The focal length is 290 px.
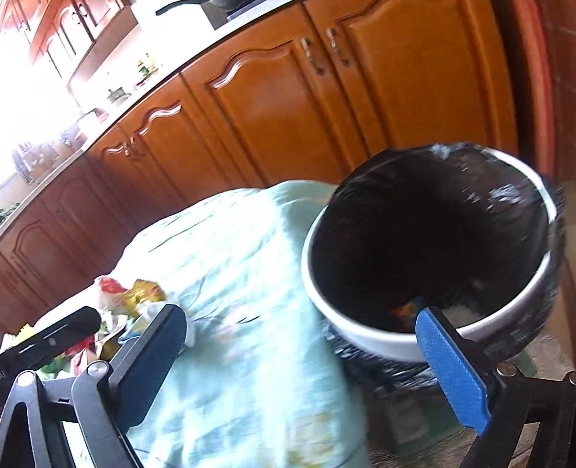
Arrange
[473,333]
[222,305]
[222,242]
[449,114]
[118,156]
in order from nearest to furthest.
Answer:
[473,333]
[222,305]
[222,242]
[449,114]
[118,156]

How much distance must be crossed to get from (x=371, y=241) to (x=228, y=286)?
0.156 m

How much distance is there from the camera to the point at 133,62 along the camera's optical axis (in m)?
1.388

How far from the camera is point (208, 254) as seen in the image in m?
0.378

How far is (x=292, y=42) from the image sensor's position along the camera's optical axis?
65.1 cm

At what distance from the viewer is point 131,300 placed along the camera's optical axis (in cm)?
30.1

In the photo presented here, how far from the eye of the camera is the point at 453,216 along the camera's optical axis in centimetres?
26.6

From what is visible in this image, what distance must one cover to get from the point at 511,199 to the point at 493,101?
1.919ft

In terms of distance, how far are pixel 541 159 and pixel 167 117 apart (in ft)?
4.022

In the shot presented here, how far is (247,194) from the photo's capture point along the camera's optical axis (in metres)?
0.609

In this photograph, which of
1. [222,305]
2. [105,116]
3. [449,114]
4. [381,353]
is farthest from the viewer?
[105,116]

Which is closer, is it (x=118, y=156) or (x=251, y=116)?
(x=251, y=116)

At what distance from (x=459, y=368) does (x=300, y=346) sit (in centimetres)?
15.0

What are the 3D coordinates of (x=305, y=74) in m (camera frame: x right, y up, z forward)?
(0.044, 0.429, 0.711)

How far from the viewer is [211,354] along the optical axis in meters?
0.242

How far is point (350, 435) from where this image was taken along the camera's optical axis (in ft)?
0.473

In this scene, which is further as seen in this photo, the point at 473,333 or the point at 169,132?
the point at 169,132

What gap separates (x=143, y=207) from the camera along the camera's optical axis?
1.407 m

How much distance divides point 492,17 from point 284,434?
2.741 feet

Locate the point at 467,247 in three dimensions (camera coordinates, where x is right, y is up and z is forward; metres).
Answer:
(0.197, -0.017, 0.281)

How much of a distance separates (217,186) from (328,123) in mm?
531

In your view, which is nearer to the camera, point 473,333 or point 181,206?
point 473,333

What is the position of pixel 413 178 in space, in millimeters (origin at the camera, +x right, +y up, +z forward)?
(124, 54, 269)
